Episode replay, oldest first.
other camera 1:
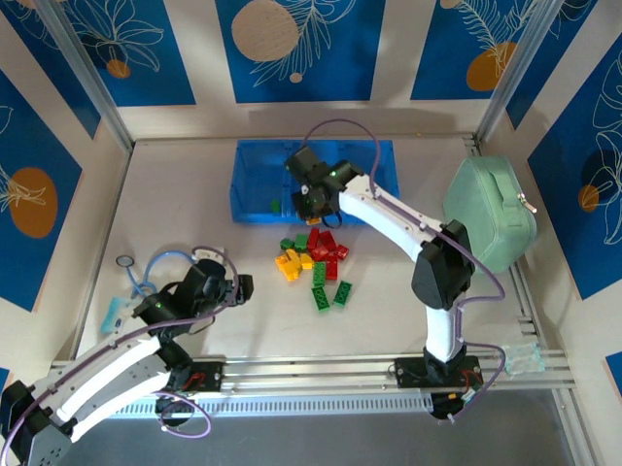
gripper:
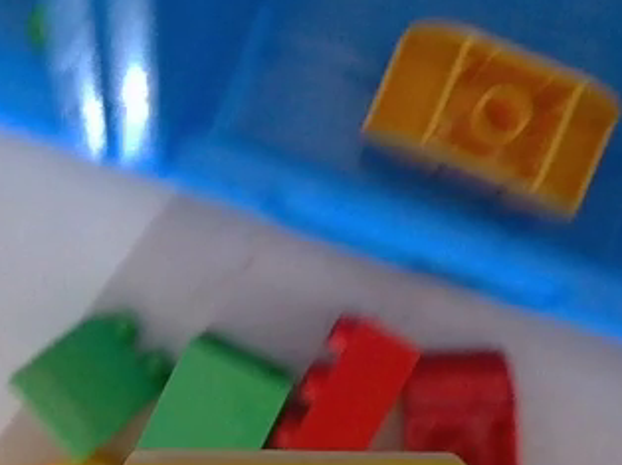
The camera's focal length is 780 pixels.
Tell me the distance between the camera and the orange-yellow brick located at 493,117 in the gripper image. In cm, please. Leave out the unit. 20.2
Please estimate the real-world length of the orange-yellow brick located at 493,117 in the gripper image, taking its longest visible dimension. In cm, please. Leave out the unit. 6.0
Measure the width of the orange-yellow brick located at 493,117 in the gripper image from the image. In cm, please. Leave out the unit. 3.5
